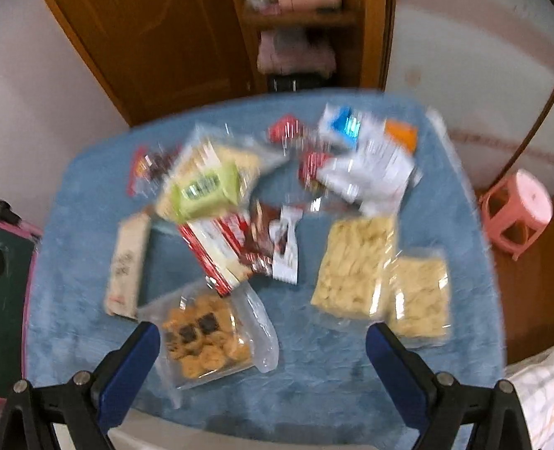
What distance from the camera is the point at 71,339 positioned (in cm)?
22.7

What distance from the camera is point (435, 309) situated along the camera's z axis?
0.18 m

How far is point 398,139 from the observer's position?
0.915 ft

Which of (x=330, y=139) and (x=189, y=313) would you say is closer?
(x=189, y=313)

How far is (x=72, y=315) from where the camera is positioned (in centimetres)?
24.3

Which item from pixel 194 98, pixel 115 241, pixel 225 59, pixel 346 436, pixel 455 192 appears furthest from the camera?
pixel 194 98

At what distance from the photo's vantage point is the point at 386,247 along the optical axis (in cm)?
19.3

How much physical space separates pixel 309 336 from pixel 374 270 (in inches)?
3.29

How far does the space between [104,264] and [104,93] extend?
4.639 ft

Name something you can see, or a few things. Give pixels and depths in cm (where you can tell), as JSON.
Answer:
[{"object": "checked cloth", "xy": [552, 414]}, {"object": "green-labelled bag", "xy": [206, 187], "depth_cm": 24.4}, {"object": "red-and-white wrapper", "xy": [229, 248], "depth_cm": 21.6}, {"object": "pink stool", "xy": [519, 210]}]

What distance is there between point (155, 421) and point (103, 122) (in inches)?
60.12

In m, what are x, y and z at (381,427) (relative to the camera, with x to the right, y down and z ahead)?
(0.099, 0.177, 0.159)

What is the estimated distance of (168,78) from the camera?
1.14 metres

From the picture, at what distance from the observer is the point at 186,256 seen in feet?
0.85

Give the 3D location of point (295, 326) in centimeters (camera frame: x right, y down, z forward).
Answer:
(1.8, 9.1, 21.6)

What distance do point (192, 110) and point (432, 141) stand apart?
1419 millimetres

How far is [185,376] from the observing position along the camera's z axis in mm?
176

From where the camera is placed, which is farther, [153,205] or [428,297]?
[153,205]
